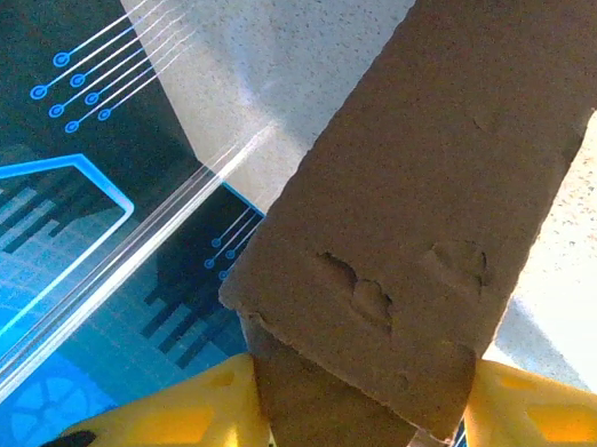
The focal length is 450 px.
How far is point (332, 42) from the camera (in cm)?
28.8
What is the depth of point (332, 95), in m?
0.339
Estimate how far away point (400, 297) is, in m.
0.086
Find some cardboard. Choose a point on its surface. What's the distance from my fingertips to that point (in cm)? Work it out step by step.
Where the fingertips would meet: at (370, 383), depth ~ 9.3 cm
Cardboard: at (387, 257), depth ~ 8.8 cm
Ahead = object depth - fingertip depth = 8.8 - 9.3 = -0.5 cm
Right of the fingertips ~ 0.3 cm
Down from the fingertips ~ -2.7 cm
Total distance = sqrt(ahead**2 + right**2 + down**2) = sqrt((-0.5)**2 + 0.3**2 + (-2.7)**2) = 2.8 cm
